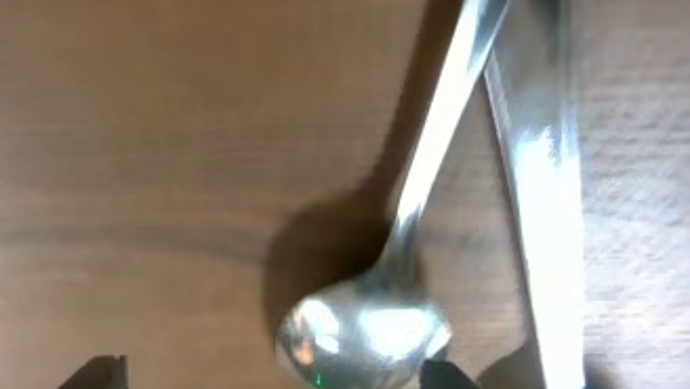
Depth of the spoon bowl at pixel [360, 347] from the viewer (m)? 0.192 m
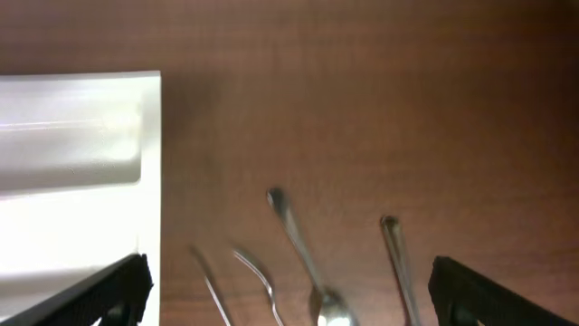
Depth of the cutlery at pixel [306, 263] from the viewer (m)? 0.311 m
